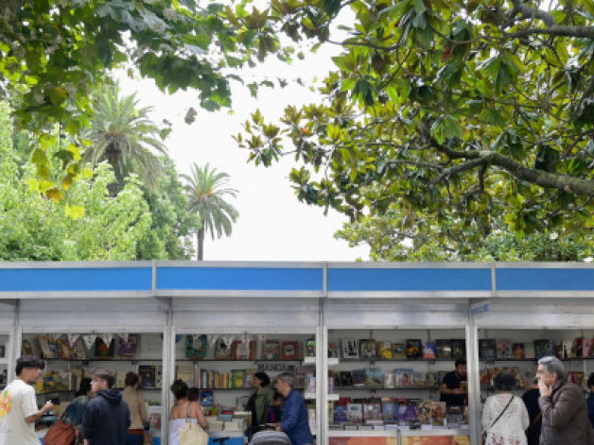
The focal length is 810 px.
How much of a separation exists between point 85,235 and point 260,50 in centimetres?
2023

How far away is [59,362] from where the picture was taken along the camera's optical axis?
10.2 m

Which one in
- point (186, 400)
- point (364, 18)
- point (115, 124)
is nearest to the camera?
point (364, 18)

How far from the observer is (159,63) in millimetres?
5036

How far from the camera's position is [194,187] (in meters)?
40.3

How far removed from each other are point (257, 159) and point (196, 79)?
307cm

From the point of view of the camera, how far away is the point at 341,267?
28.9 feet

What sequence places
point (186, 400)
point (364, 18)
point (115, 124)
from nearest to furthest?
point (364, 18)
point (186, 400)
point (115, 124)

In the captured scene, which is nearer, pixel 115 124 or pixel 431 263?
pixel 431 263

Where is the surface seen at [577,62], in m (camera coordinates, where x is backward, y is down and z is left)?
(-5.94, -1.17, -2.06)

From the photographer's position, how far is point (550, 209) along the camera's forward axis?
834 cm

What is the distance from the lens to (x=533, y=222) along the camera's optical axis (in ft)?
26.1

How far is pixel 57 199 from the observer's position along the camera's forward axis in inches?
225

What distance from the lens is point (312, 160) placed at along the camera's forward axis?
854 cm

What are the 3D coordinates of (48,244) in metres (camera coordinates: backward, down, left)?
(-24.82, 0.66, 7.53)

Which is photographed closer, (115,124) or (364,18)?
(364,18)

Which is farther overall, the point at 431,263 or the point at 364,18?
the point at 431,263

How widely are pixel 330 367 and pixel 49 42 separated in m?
5.86

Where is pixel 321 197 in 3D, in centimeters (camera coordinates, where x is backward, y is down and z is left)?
(-911, -28, -27)

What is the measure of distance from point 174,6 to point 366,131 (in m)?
3.59

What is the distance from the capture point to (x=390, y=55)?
19.1 ft

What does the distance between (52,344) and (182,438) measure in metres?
2.57

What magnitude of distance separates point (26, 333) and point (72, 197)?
15977 millimetres
